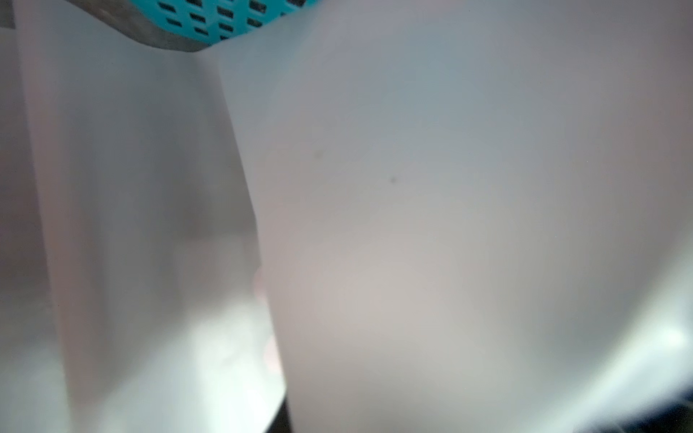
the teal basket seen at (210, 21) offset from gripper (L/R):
Left: 6.5 centimeters
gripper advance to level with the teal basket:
8.3 centimeters
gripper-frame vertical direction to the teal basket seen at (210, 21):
Up
